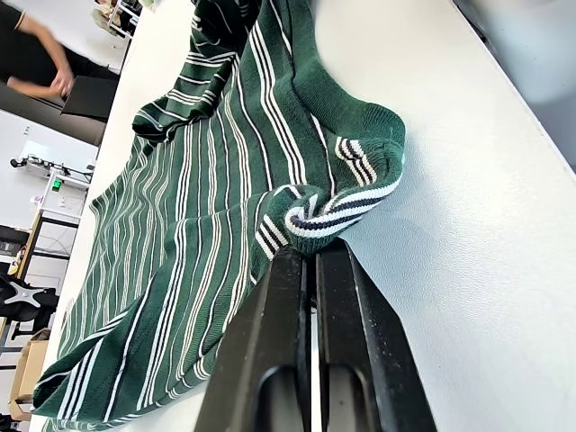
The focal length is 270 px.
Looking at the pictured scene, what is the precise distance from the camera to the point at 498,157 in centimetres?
9.2

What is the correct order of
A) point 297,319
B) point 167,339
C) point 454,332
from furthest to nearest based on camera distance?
point 167,339 > point 454,332 > point 297,319

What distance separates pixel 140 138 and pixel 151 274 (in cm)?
22.0

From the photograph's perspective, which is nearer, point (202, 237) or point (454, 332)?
point (454, 332)

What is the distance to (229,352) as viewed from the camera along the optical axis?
2.19 inches

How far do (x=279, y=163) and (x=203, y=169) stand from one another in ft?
0.330

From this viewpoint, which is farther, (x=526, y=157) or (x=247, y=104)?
(x=247, y=104)

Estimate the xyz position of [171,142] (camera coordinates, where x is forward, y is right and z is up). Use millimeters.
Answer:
(296, -140, 96)

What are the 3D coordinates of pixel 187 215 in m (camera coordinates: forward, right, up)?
(0.215, -0.089, 0.012)

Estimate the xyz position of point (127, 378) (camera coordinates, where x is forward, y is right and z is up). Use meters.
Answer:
(0.175, -0.111, -0.094)

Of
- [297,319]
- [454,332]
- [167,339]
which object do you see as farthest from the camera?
[167,339]

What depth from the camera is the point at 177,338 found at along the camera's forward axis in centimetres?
16.8

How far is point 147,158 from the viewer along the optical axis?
13.51 inches

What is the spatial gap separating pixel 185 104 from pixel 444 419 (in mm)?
318

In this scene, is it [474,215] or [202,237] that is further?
[202,237]

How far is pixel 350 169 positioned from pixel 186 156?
0.199 metres

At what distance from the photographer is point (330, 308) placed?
0.061 metres

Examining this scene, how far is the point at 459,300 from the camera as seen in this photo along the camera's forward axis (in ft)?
0.285

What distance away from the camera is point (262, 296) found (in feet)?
0.210

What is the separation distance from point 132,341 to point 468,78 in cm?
23.4

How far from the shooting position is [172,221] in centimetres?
23.3

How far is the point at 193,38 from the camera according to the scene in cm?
26.7
